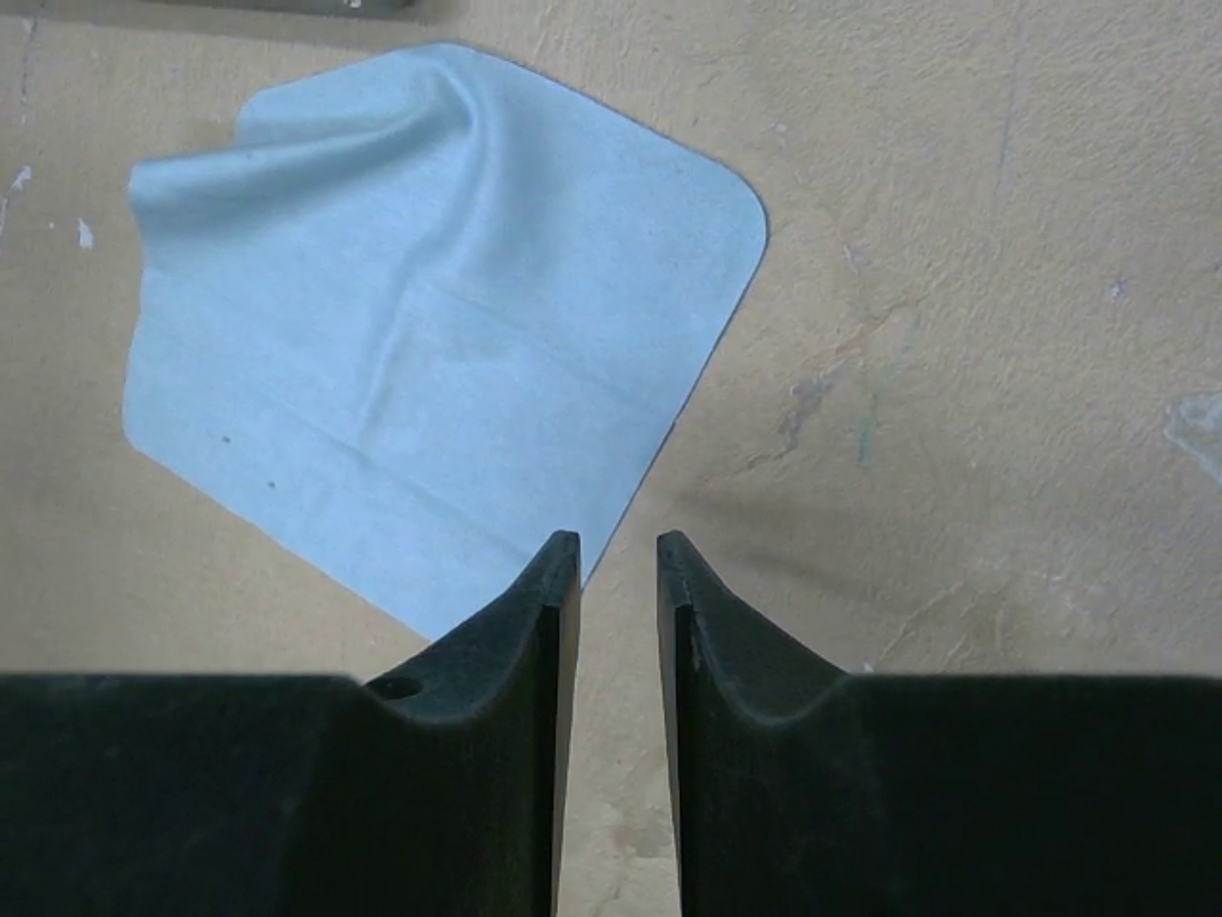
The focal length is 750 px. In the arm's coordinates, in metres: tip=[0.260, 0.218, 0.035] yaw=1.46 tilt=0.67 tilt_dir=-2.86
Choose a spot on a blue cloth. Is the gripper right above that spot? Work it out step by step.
Blue cloth: pixel (421, 327)
Where the gripper would land: (650, 508)
Offset right in the image ≈ -0.055 m
Offset up in the image ≈ 0.039 m
Image right, in the arm's axes = (cos(yaw), sin(yaw)) = (cos(1.46), sin(1.46)) = (0.111, 0.994)
Image up, in the arm's axes = (-sin(yaw), cos(yaw)) = (-0.994, 0.111)
Move = offset right * image right + offset up * image up = -0.055 * (0.111, 0.994) + 0.039 * (-0.994, 0.111) = (-0.045, -0.050) m
Target = tip + move = (0.260, 0.218) + (-0.045, -0.050) = (0.215, 0.168) m
Length of the move = sqrt((-0.045)^2 + (-0.050)^2) = 0.067 m
Lined up (within 0.02 m)? 0.067 >= 0.02, so no
